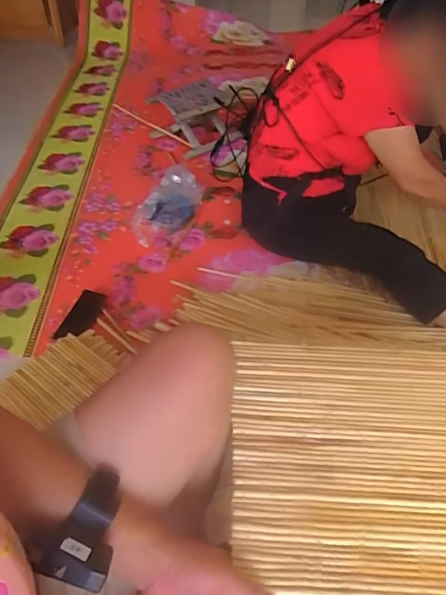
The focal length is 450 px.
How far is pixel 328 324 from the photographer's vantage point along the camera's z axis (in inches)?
43.67

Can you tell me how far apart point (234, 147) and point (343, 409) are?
1291 millimetres

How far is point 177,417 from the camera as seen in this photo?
0.468m

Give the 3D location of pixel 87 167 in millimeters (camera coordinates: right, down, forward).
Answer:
(-490, -469, 1656)

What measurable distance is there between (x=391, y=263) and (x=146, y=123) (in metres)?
1.162

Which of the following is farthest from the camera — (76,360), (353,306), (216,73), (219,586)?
(216,73)

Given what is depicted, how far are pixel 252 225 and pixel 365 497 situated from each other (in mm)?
932

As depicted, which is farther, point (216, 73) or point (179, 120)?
point (216, 73)

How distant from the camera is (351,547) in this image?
459 mm

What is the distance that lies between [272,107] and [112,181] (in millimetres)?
700

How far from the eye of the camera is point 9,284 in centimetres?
122.1

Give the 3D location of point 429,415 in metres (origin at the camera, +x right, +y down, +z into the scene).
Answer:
(0.273, 0.156, 0.592)

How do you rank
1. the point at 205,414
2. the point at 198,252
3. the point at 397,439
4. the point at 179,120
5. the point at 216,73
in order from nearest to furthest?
the point at 205,414 → the point at 397,439 → the point at 198,252 → the point at 179,120 → the point at 216,73

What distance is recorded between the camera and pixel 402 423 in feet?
1.913

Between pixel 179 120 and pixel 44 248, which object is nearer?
pixel 44 248

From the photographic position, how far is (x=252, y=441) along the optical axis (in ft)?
1.787

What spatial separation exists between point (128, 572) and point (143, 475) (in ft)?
0.283

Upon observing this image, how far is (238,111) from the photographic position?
1.336 meters

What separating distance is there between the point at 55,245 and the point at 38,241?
5.5cm

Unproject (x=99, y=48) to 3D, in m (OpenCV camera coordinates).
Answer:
(-0.663, -1.331, 2.470)

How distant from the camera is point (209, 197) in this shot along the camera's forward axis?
1.525 metres

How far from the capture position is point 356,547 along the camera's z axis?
0.459 meters

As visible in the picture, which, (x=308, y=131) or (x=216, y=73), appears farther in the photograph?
(x=216, y=73)
